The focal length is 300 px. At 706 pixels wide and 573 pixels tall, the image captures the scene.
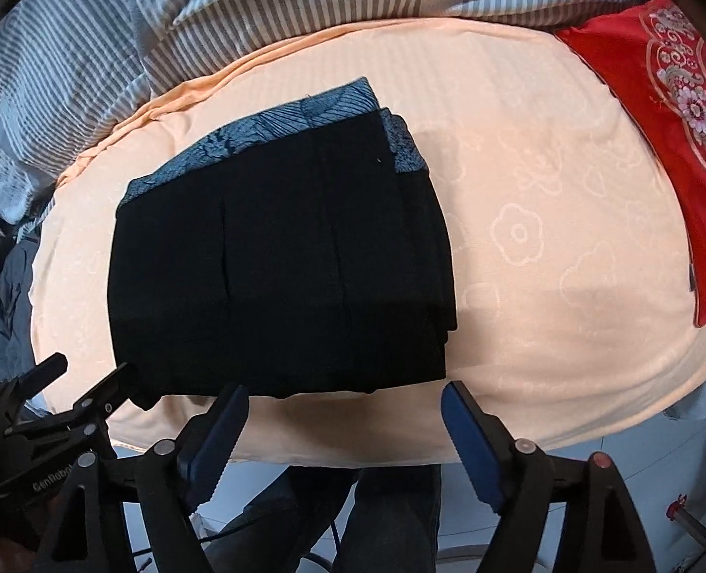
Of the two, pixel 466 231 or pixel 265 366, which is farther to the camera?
pixel 466 231

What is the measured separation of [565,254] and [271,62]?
15.54 inches

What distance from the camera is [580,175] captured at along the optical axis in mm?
199

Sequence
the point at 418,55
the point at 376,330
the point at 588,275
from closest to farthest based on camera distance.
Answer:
the point at 376,330, the point at 588,275, the point at 418,55

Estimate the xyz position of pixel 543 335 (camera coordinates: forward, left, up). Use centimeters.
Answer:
(19.1, -14.3, -3.4)

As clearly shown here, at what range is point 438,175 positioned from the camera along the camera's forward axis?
0.222 meters

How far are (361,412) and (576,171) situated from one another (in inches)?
11.03

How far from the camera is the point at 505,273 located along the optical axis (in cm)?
20.0

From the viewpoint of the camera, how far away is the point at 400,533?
10.68 inches

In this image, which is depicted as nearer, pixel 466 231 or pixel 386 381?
pixel 386 381

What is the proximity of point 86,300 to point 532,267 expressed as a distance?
55.8cm

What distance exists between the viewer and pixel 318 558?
64.0cm

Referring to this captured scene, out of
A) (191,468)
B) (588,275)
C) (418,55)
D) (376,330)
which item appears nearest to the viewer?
(191,468)

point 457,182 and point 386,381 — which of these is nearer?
point 386,381

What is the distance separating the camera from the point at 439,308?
0.153 m

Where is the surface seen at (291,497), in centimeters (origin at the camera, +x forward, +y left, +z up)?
(36.4, 9.2, -31.7)

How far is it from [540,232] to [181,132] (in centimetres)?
43.5

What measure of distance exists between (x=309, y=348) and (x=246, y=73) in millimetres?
373

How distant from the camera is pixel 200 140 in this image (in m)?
0.179

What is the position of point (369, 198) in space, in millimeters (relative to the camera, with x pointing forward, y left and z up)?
(154, -9, 47)

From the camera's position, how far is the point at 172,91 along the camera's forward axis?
0.299 metres

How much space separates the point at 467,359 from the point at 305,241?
0.449ft

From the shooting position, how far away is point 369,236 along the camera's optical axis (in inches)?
6.01
